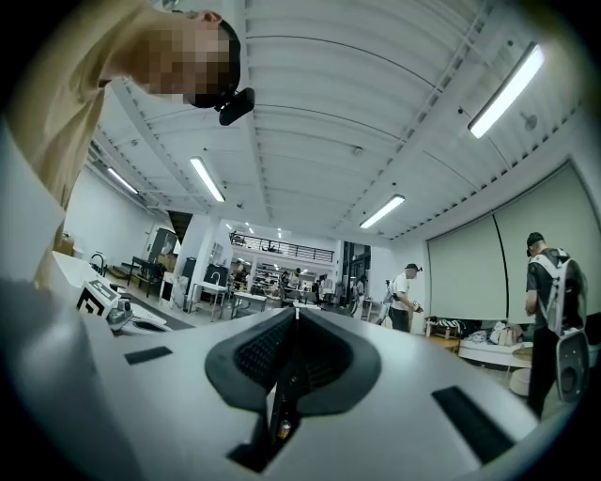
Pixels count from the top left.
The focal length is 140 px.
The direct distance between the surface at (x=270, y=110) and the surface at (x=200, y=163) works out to 136 cm.
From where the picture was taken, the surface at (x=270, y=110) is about 129 cm away.
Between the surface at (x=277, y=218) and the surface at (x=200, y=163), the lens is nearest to the surface at (x=200, y=163).
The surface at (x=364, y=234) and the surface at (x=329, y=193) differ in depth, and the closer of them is the surface at (x=329, y=193).
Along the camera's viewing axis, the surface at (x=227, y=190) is 309 cm out.
